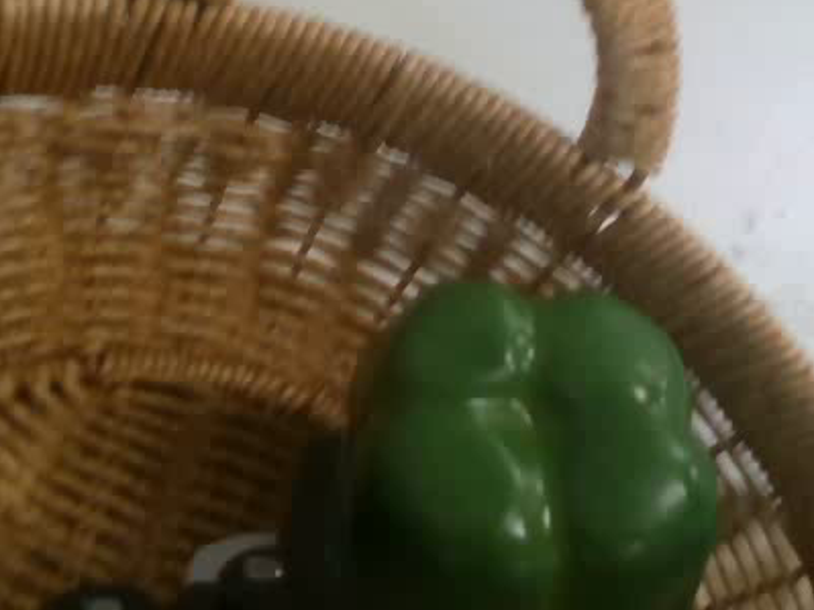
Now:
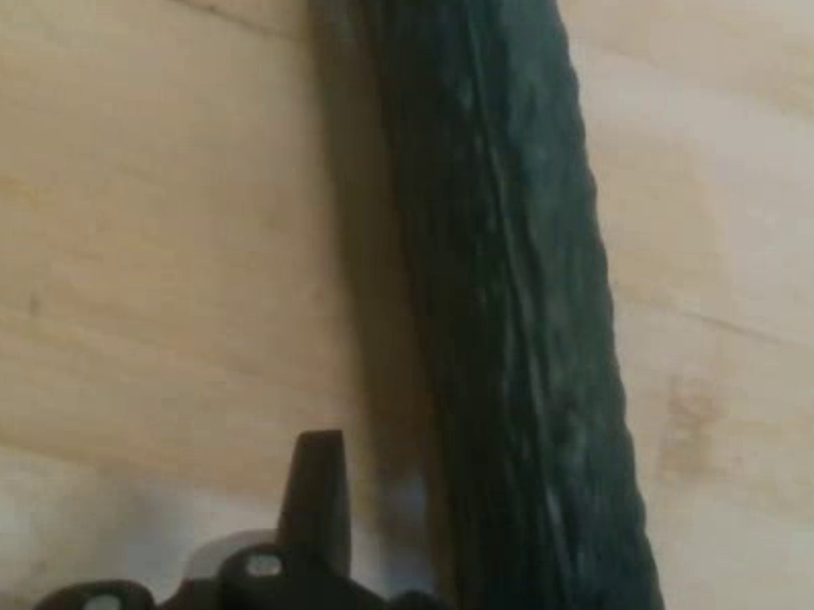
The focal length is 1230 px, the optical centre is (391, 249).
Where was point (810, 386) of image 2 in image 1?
out of view
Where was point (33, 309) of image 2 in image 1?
out of view
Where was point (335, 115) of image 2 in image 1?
out of view
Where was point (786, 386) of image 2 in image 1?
out of view
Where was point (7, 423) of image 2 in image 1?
out of view
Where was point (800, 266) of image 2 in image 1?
out of view
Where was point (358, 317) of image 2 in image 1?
out of view
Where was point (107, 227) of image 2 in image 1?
out of view
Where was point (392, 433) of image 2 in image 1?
out of view
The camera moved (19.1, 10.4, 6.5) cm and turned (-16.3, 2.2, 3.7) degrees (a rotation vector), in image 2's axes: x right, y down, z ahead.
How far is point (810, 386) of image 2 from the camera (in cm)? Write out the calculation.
Same point in image 1: out of view, so can't triangulate
Estimated depth ≈ 27.5 cm
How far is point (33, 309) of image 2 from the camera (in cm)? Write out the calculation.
Same point in image 1: out of view, so can't triangulate
Estimated depth ≈ 22.2 cm
